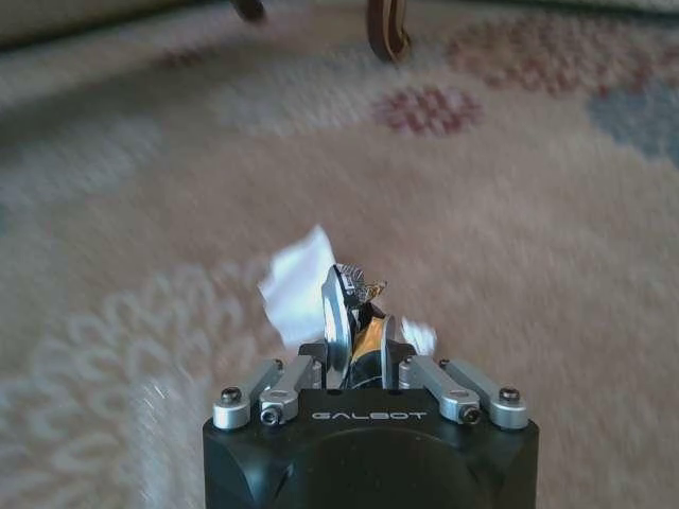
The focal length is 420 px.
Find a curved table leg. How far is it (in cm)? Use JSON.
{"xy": [389, 41], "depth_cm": 93.5}
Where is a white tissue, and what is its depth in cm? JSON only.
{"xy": [291, 288], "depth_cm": 42.4}
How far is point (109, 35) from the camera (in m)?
1.49
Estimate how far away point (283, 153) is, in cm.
71.0
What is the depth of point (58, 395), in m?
0.40
